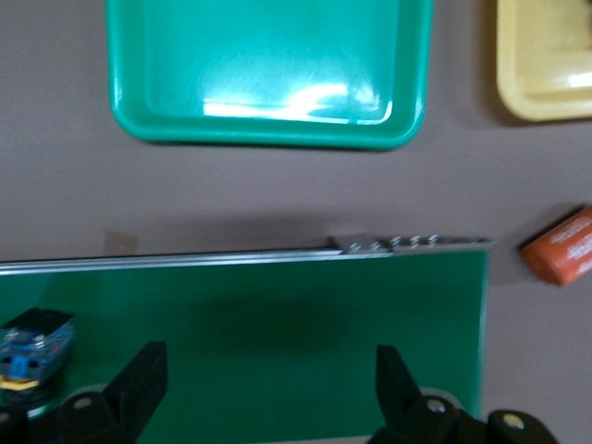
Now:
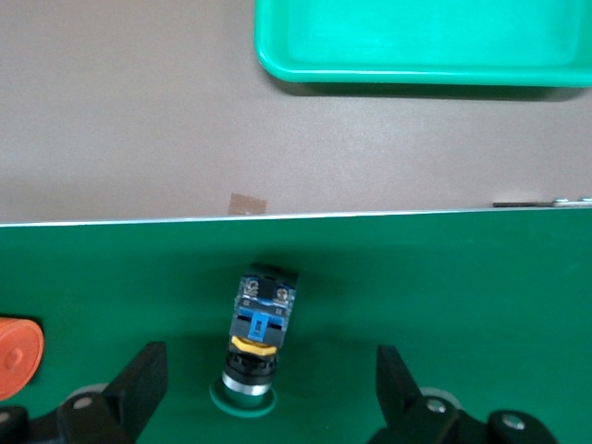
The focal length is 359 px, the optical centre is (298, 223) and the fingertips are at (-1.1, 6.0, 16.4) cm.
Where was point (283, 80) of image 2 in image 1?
[139, 137]
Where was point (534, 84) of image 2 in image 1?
[348, 145]
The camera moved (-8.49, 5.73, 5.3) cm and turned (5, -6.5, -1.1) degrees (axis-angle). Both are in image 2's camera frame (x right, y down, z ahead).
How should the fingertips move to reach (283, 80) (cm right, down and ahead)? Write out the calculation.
Match in image 1: (139, 137)
Lens distortion: small
With the camera's turn undone = (139, 137) rotated by (-5, 6.5, 1.1) degrees = (189, 170)
Parallax in x = 189 − 283 = -94 px
Pixels from centre = 189 − 298 = -109 px
Depth = (focal length × move right − pixels from centre × move ahead) ÷ parallax = (359 × (-8.49) − (-109) × 5.3) ÷ (-94) = (-3047.91 − (-577.7)) ÷ (-94) = -2470.21 ÷ (-94) = 26.3 cm
Right of the camera = (x − centre x) × depth ÷ focal length = (283 − 298) × 26.3 ÷ 359 = -1.1 cm
Down from the camera = (y − centre y) × depth ÷ focal length = (80 − 223) × 26.3 ÷ 359 = -10.5 cm
From the fingertips = (right, down, depth) − fingertips = (-1.1, -10.5, 26.3) − (-1.1, 6.0, 16.4) = (0.0, -16.5, 9.9) cm
Between the fingers? no
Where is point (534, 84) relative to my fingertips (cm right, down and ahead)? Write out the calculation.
Match in image 1: (348, 145)
Lens distortion: small
With the camera's turn undone = (348, 145) rotated by (-5, 6.5, 1.1) degrees = (391, 177)
Parallax in x = 391 − 534 = -143 px
Pixels from centre = 391 − 298 = 93 px
Depth = (focal length × move right − pixels from centre × move ahead) ÷ parallax = (359 × (-8.49) − 93 × 5.3) ÷ (-143) = (-3047.91 − 492.9) ÷ (-143) = -3540.81 ÷ (-143) = 24.8 cm
Right of the camera ≈ 16.5 cm
Down from the camera ≈ -9.7 cm
From the fingertips = (right, down, depth) − fingertips = (16.5, -9.7, 24.8) − (-1.1, 6.0, 16.4) = (17.6, -15.7, 8.4) cm
Between the fingers? no
